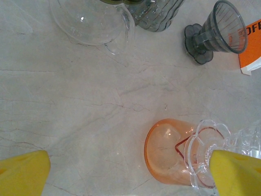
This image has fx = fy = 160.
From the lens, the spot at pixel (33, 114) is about 19.3cm away.
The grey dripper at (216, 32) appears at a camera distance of 27.3cm.
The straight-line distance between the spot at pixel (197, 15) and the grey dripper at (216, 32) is 14.8cm.
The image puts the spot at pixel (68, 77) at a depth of 21.9cm.
